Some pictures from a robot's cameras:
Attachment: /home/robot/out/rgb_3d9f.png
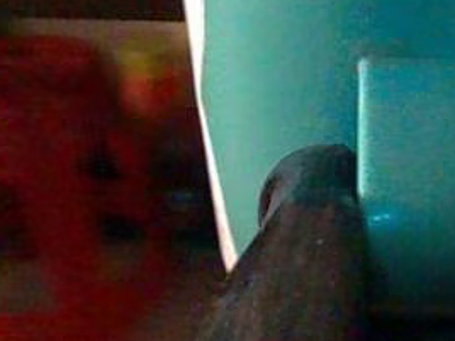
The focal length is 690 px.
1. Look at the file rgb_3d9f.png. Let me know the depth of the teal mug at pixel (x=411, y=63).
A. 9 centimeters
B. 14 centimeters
A. 9 centimeters
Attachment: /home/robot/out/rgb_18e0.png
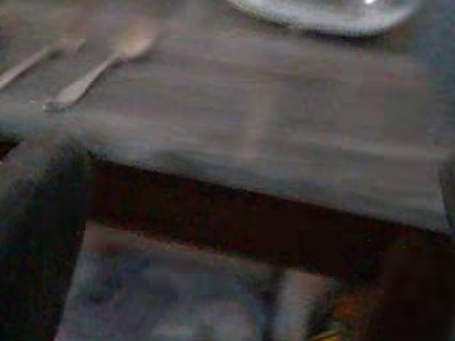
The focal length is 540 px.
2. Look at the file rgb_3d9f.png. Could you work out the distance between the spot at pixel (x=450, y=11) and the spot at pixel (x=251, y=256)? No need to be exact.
4 centimeters
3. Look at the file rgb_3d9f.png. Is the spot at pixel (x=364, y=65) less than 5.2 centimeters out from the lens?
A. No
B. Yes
A. No
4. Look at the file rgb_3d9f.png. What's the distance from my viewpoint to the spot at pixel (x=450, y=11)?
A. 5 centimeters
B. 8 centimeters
B. 8 centimeters
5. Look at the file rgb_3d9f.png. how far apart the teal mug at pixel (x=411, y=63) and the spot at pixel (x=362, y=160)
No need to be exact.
2 centimeters
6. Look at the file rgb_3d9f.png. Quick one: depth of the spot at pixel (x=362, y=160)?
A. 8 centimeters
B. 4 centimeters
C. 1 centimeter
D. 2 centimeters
A. 8 centimeters
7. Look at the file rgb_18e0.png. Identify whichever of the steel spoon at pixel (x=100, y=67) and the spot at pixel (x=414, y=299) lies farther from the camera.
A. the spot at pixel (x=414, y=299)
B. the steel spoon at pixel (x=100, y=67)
B. the steel spoon at pixel (x=100, y=67)
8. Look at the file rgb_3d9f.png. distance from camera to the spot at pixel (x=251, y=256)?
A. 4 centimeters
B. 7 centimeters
B. 7 centimeters
